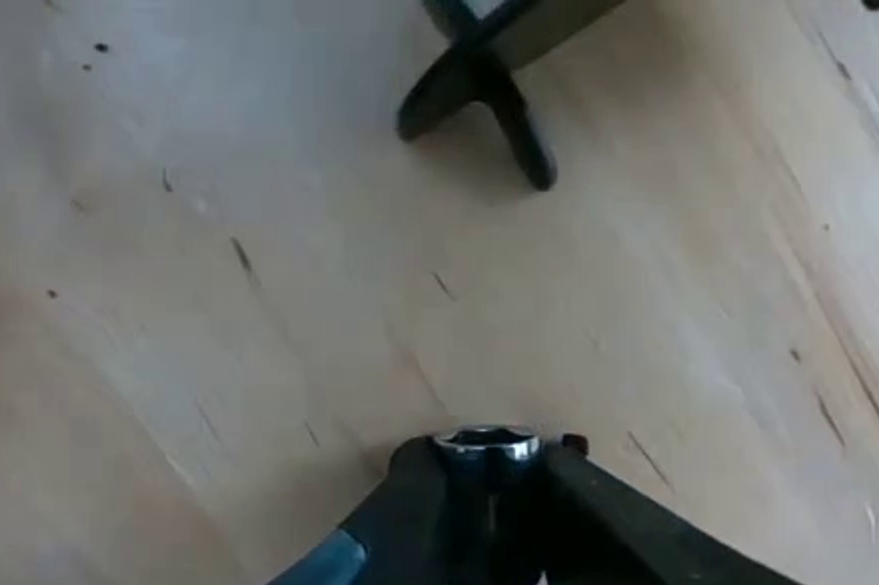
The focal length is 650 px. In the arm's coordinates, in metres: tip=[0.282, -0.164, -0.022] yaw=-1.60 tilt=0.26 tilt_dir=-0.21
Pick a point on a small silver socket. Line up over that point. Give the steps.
Small silver socket: at (482, 518)
Spot straight below the gripper: (495, 469)
Error right in the image: about -0.005 m
Error up in the image: about -0.002 m
Image right, in the arm's axes = (cos(yaw), sin(yaw)) = (cos(-1.60), sin(-1.60)) = (-0.029, -1.000)
Image up, in the arm's axes = (-sin(yaw), cos(yaw)) = (1.000, -0.029)
Move = error right * image right + error up * image up = -0.005 * (-0.029, -1.000) + (-0.002) * (1.000, -0.029) = (-0.002, 0.005) m
Goal = tip + move = (0.282, -0.164) + (-0.002, 0.005) = (0.280, -0.159) m
Length of the move = sqrt((-0.002)^2 + 0.005^2) = 0.005 m
Lined up already (within 0.02 m)? 0.005 < 0.02, so yes
